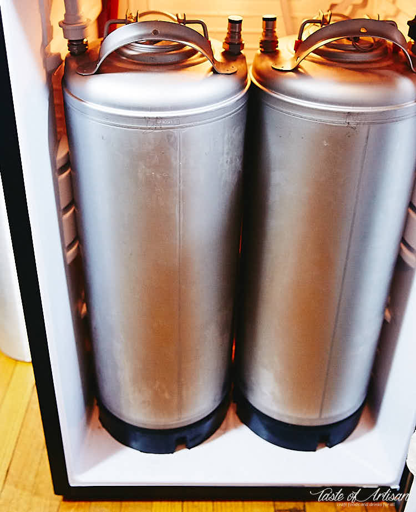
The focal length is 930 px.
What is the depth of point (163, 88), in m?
1.187
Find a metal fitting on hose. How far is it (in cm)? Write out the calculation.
Position in the image: (233, 35)
Opposite edges: (233, 53), (235, 16)
Span in the image = sqrt((235 - 233)^2 + (53 - 16)^2) = 37 px
Physical span ≈ 5.1 cm
Distance from the camera = focal length * physical span / span in the image = 930 * 5.1 / 37 = 128.2 cm
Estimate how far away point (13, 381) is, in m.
1.793
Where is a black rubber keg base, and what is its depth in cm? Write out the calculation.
Position in the image: (162, 435)
Opposite edges: (110, 433), (219, 426)
Span in the image = sqrt((219 - 110)^2 + (433 - 426)^2) = 109 px
Physical span ≈ 17.7 cm
Distance from the camera = focal length * physical span / span in the image = 930 * 17.7 / 109 = 151.0 cm
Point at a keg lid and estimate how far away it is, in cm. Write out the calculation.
Position in the image: (157, 52)
Opposite edges: (116, 51), (196, 53)
Span in the image = sqrt((196 - 116)^2 + (53 - 51)^2) = 80 px
Physical span ≈ 10.6 cm
Distance from the camera = focal length * physical span / span in the image = 930 * 10.6 / 80 = 123.2 cm
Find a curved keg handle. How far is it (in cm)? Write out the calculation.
Position in the image: (155, 35)
Opposite edges: (102, 43), (236, 68)
Span in the image = sqrt((236 - 102)^2 + (68 - 43)^2) = 136 px
Physical span ≈ 17.6 cm
Distance from the camera = focal length * physical span / span in the image = 930 * 17.6 / 136 = 120.4 cm
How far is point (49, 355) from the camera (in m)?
1.345
